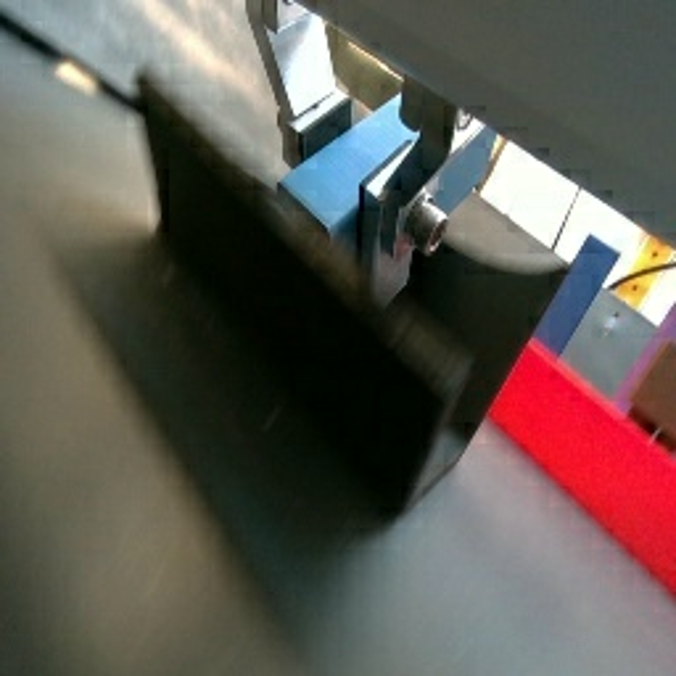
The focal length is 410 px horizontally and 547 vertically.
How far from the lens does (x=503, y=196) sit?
25.29 inches

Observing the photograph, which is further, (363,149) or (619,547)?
(619,547)

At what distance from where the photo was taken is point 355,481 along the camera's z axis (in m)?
0.11

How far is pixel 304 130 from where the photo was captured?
0.13 m

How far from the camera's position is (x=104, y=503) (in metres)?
0.06

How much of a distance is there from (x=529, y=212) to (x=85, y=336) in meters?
0.68

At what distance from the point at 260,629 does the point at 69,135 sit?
0.592ft

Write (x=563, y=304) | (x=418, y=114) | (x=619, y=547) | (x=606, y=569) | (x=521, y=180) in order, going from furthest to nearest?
(x=521, y=180) → (x=563, y=304) → (x=619, y=547) → (x=606, y=569) → (x=418, y=114)

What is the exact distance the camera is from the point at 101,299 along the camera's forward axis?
10.0 centimetres

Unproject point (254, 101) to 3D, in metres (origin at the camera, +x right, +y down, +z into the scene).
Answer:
(-0.079, -0.185, 0.427)

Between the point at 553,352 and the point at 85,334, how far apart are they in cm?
43.5

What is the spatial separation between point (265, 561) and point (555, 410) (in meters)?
0.26

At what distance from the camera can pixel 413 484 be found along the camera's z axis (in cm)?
9.9

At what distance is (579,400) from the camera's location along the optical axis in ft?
0.87

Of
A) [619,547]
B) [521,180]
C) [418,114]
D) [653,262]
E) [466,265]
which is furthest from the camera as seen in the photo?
[521,180]

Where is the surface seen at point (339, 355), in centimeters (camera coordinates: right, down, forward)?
(0.2, 0.3, 9.8)

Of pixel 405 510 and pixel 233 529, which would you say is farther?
pixel 405 510

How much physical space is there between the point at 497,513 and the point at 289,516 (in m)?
0.11

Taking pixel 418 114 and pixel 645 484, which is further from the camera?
pixel 645 484

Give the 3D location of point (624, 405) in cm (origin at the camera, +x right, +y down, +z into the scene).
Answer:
(20.8, 3.6, 28.8)

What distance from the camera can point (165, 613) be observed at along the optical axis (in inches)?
2.16

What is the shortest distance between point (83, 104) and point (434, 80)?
0.758 ft

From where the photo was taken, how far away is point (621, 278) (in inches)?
22.17
